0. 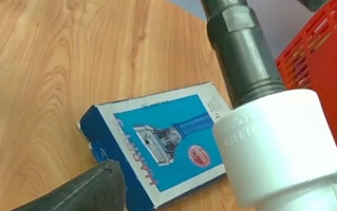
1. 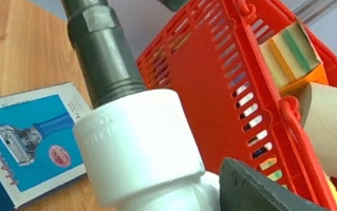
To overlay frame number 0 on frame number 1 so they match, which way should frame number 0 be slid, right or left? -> left
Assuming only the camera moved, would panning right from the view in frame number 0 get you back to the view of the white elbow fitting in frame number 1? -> yes
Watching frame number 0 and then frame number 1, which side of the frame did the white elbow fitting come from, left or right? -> right
